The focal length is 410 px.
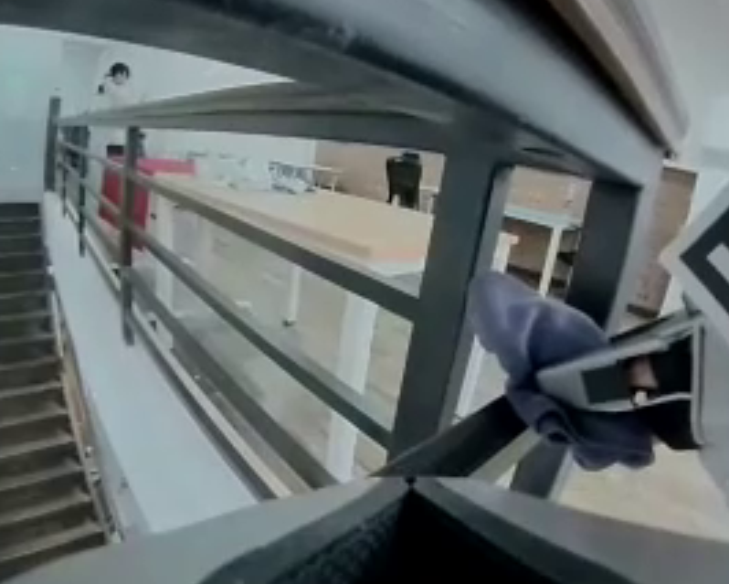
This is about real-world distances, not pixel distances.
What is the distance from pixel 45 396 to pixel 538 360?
4550 millimetres

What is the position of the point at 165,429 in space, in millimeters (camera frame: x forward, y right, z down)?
(1182, -602, 414)

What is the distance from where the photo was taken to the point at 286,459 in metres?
0.702

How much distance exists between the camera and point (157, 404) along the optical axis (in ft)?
4.222

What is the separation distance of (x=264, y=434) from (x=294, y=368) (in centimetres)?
20.8

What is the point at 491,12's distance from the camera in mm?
125

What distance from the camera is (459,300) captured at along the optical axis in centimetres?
39.3

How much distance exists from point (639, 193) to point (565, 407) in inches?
6.21

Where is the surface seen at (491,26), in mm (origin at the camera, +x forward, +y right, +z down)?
(127, 44, -95)

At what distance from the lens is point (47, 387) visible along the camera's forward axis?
11.399 feet

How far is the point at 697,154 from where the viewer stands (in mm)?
2730

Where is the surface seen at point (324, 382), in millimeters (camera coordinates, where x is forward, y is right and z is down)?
(594, -58, 131)

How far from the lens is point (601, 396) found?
217 millimetres

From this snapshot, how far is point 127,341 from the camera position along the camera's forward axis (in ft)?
5.152

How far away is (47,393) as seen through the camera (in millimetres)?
3452
